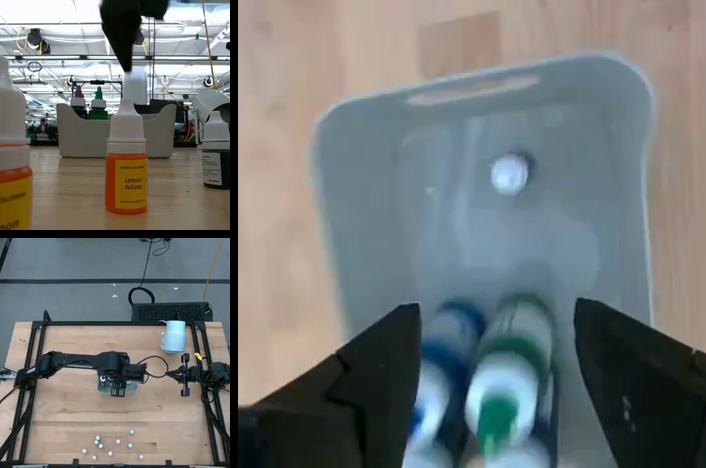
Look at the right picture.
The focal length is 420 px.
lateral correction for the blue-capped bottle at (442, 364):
left
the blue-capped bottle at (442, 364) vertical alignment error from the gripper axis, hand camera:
down by 68 mm
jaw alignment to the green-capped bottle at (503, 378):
right by 10 mm, then down by 63 mm
